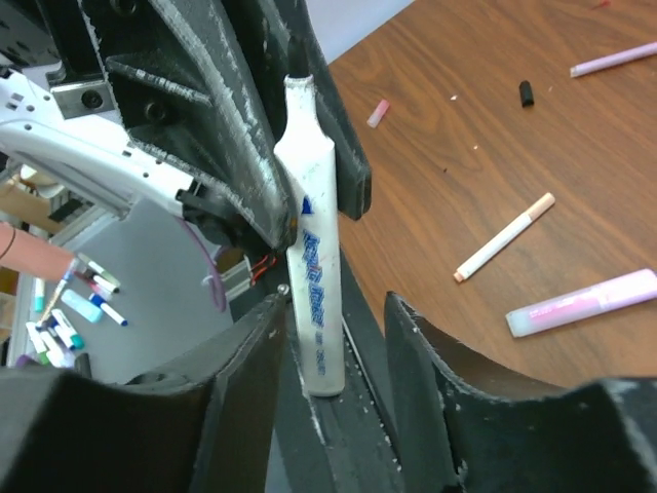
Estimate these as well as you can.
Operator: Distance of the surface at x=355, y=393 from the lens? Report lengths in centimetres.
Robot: 40.1 centimetres
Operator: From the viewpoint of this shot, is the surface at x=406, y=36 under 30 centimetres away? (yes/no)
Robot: no
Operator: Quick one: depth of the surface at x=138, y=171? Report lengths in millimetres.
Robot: 393 millimetres
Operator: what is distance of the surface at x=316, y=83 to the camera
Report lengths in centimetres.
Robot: 9.2 centimetres
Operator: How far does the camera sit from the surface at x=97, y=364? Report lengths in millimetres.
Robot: 588 millimetres
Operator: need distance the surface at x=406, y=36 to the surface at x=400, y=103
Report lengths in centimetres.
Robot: 13.3 centimetres
